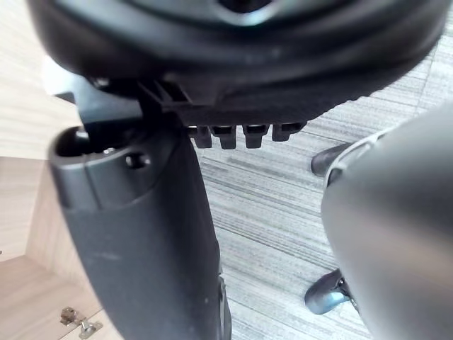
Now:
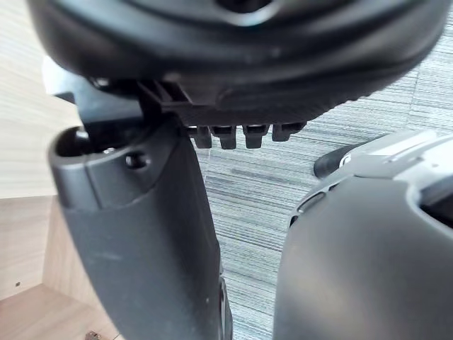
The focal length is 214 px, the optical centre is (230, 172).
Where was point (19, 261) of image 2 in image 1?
[3, 230]
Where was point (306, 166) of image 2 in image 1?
[304, 161]
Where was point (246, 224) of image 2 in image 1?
[237, 215]
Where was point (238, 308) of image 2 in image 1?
hidden
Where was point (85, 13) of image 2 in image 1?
on the gripper
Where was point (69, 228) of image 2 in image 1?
on the gripper
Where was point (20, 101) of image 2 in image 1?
[7, 53]
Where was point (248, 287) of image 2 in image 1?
[232, 279]
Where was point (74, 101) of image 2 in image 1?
on the gripper
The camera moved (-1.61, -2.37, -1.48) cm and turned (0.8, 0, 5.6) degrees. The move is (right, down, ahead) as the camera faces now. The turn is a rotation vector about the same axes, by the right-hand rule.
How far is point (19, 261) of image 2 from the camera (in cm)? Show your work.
In image 1: (3, 230)
Lens distortion: too large to triangulate
Depth ≈ 61.6 cm
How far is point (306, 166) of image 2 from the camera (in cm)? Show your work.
In image 1: (304, 161)
Lens distortion: small
Corrected for the turn = (304, 161) rotated by (-0.8, 0, -5.6) degrees = (303, 157)
Shift in y = 157 − 166 = -9 px, too small to triangulate
Depth ≈ 58.0 cm
